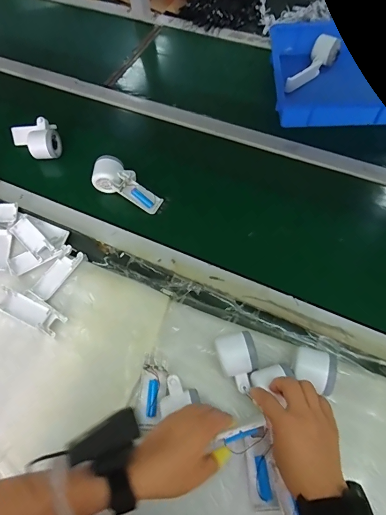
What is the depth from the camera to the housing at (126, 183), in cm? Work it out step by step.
Opposite edges: (93, 165), (160, 207)
True span parallel to the image plane ≈ 15.8 cm
Span in pixels = √((160 - 93)² + (207 - 165)²) = 79 px
Focal length ≈ 340 px
Distance from the camera = focal length · true span / span in pixels = 340 · 15.8 / 79 = 68.0 cm
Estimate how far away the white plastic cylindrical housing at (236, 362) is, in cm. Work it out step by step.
Opposite edges: (230, 334), (246, 394)
True span parallel to the image plane ≈ 9.3 cm
Span in pixels = √((246 - 230)² + (394 - 334)²) = 62 px
Distance from the camera = focal length · true span / span in pixels = 340 · 9.3 / 62 = 51.0 cm
